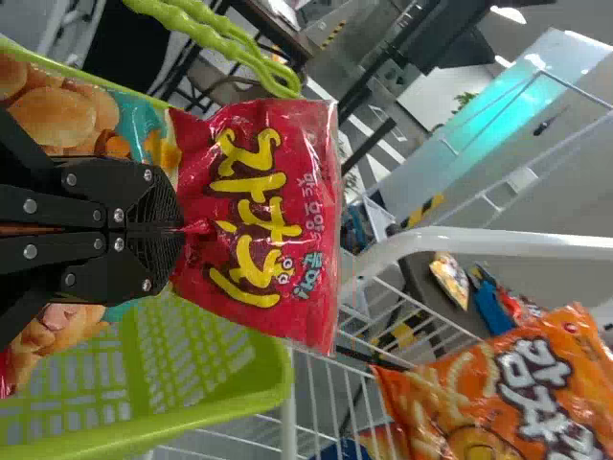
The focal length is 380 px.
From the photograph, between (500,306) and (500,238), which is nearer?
(500,238)

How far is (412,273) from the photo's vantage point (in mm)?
1181

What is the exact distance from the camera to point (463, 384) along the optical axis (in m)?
0.352

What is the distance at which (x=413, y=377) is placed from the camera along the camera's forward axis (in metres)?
0.381

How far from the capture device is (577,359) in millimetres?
337

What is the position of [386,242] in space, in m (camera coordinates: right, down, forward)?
(0.060, 0.012, 0.298)

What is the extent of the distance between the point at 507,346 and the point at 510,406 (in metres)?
0.056

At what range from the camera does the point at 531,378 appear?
336 mm

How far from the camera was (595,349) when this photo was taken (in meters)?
0.345

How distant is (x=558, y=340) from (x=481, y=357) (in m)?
0.072

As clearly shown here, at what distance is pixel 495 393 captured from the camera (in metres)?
0.338

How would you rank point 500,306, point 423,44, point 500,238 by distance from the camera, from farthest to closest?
point 423,44
point 500,306
point 500,238

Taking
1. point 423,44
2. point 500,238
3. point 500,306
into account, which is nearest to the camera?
point 500,238

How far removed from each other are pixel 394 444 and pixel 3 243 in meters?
0.381

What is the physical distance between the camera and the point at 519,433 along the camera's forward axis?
31.7 cm

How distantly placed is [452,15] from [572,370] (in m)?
1.827

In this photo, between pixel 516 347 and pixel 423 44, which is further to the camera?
pixel 423 44

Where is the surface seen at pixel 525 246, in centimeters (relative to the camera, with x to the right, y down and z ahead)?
(17.2, 1.5, 30.0)

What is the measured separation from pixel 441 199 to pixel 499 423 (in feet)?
6.271

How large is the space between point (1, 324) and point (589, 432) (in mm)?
397

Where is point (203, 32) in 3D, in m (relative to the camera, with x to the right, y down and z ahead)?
(-0.059, -0.107, 0.205)

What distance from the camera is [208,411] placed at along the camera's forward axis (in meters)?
0.227
